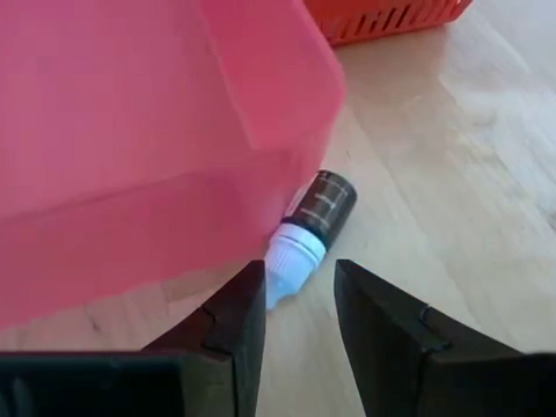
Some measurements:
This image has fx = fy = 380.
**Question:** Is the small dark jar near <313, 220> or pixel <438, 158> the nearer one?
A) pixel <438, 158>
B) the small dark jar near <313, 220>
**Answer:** B

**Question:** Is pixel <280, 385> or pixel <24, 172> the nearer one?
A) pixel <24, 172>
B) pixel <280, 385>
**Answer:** B

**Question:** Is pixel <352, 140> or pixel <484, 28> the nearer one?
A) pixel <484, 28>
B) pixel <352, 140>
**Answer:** B

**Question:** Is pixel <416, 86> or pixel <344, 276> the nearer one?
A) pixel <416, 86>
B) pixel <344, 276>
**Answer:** B

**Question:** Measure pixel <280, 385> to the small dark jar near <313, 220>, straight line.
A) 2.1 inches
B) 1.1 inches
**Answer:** A

